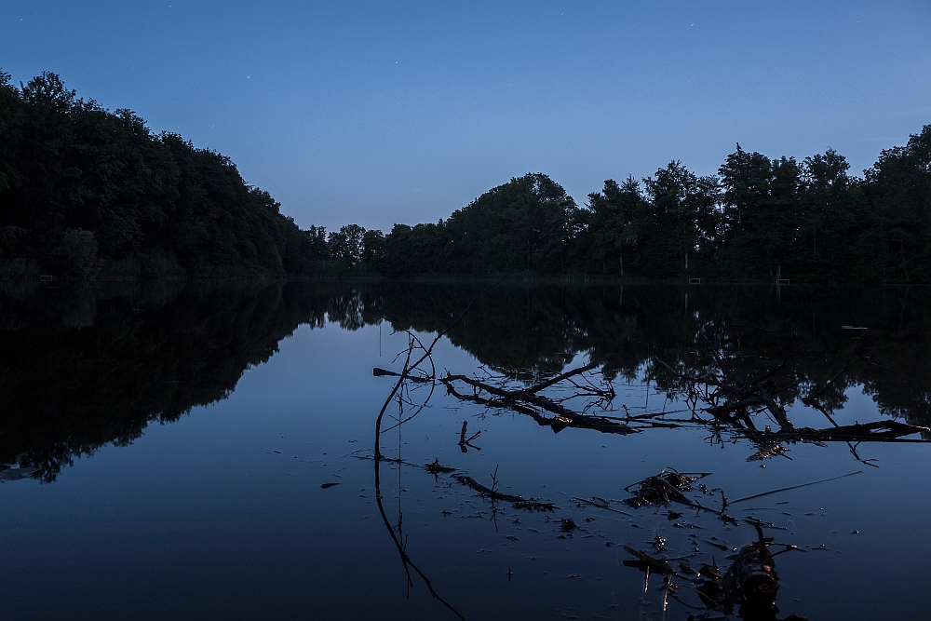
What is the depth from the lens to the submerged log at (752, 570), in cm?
296.3
